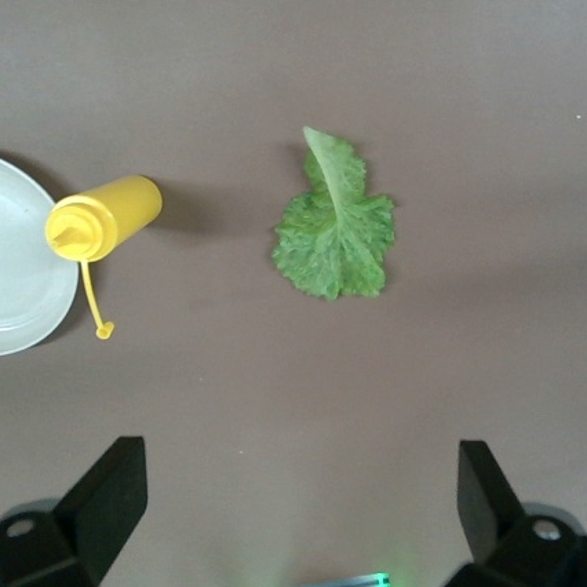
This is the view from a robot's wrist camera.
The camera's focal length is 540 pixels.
To start with the rightmost of the two items in the image, which should the arm pick up, the yellow squeeze bottle near [88, 222] or the green lettuce leaf?
the green lettuce leaf
Looking from the camera, where would a wedge on the yellow squeeze bottle near [88, 222] stop it from drifting sideways into the green lettuce leaf, right or left?
right
